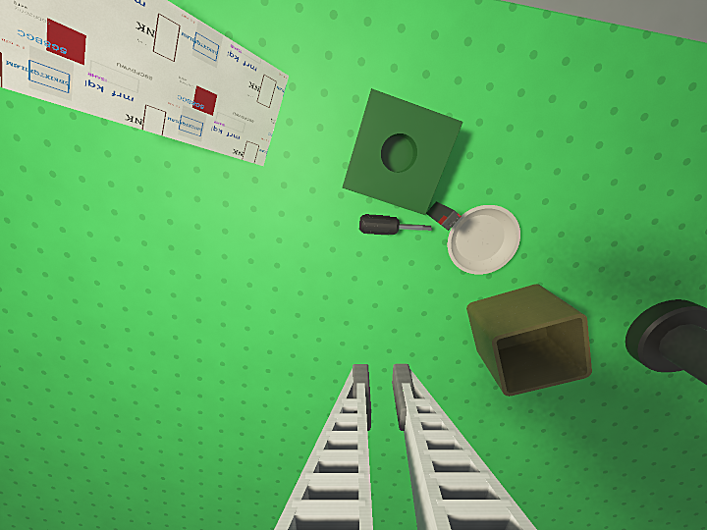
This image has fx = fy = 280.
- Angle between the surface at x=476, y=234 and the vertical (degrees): 90
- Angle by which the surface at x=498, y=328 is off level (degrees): 90
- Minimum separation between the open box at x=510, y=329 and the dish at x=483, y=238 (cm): 3.7
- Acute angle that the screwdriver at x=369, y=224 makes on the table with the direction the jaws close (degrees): 4
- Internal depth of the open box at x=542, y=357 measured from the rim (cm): 6.5
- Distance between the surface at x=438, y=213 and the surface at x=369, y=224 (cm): 6.8
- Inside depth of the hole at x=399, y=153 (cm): 2.1
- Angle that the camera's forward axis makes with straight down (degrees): 20
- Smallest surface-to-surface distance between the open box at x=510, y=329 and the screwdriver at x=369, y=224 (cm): 10.5
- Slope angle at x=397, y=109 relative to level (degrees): 0
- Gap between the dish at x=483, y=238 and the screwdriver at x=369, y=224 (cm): 1.9
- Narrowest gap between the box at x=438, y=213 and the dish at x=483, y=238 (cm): 1.8
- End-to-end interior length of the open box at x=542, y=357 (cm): 7.9
